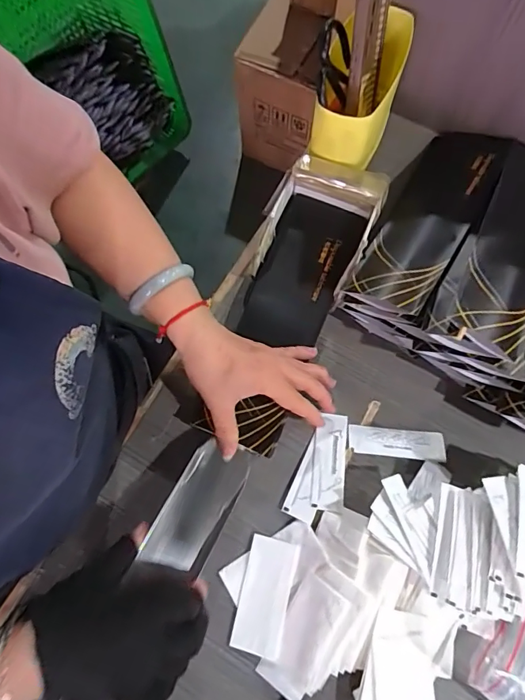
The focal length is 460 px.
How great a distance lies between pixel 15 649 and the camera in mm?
305

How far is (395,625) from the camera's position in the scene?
0.381 meters

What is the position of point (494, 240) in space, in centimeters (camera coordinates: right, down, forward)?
(22.9, -10.7, 45.1)

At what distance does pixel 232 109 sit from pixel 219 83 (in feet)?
0.280

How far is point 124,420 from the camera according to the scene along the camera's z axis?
461 mm

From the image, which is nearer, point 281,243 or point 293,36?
point 281,243

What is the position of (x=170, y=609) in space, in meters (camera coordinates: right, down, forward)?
(-0.067, 0.189, 0.333)

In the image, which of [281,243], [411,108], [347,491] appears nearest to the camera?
[347,491]

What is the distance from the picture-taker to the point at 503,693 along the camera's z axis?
1.106 ft

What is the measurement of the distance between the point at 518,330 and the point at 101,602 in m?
0.402

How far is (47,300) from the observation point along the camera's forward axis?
0.275m

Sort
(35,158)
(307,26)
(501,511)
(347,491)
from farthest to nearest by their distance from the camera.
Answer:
(307,26)
(347,491)
(501,511)
(35,158)

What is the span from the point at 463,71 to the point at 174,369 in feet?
1.468

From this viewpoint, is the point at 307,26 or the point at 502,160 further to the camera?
the point at 307,26

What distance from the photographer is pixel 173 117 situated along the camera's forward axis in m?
1.265

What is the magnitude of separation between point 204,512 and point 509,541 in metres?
0.269

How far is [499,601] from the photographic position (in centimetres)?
36.5

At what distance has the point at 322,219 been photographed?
1.665 feet

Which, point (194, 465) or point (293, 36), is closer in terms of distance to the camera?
point (194, 465)

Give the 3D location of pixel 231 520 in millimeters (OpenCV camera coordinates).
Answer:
(-30, 164, 439)

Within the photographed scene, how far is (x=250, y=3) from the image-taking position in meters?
1.425

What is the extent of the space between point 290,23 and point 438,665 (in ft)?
4.255

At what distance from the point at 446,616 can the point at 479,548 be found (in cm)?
6.5
